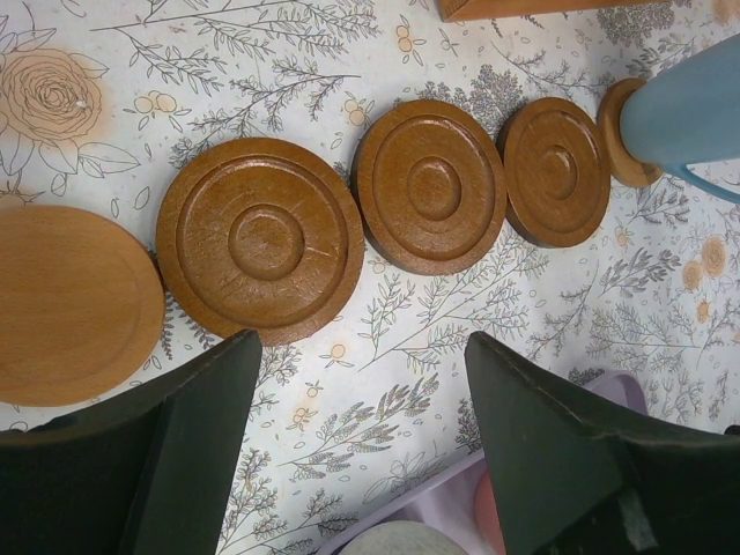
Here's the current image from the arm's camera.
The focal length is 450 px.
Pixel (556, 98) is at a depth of 0.323 metres.
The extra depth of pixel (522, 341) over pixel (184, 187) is 0.110 metres.
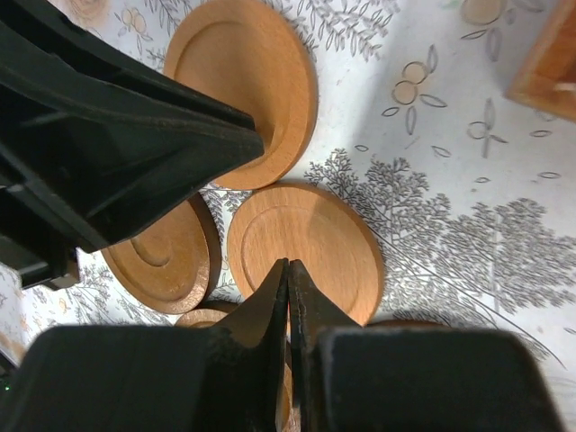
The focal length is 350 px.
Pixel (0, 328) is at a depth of 0.447 metres.
